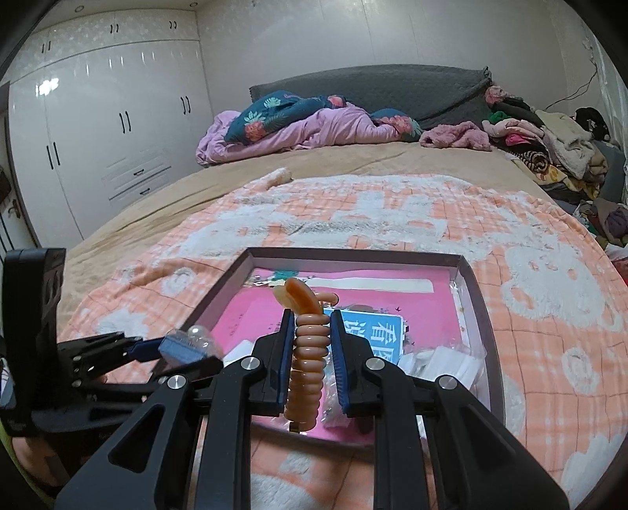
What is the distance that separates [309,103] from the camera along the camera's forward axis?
4.415ft

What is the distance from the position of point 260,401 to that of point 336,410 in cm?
11.8

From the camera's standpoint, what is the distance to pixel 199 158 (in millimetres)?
1464

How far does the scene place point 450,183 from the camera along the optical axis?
566 mm

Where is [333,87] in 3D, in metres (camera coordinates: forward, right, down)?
(1.641, 0.176, -1.421)

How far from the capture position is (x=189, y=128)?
2138mm

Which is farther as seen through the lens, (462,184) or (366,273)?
(462,184)

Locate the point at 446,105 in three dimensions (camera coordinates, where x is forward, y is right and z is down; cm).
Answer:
(133.9, 101.6, -115.1)

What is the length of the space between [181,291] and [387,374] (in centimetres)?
35.6

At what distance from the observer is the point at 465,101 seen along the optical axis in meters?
1.246

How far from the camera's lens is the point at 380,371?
0.072 m

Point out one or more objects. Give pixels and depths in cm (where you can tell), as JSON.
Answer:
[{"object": "orange coiled hair tie", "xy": [308, 361]}, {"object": "tray", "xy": [474, 288], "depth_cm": 22.2}]

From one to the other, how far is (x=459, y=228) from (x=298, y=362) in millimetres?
404

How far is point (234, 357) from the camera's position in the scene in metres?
0.220

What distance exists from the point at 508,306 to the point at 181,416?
0.326 meters

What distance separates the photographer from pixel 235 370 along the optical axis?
0.236ft

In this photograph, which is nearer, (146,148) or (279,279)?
(279,279)
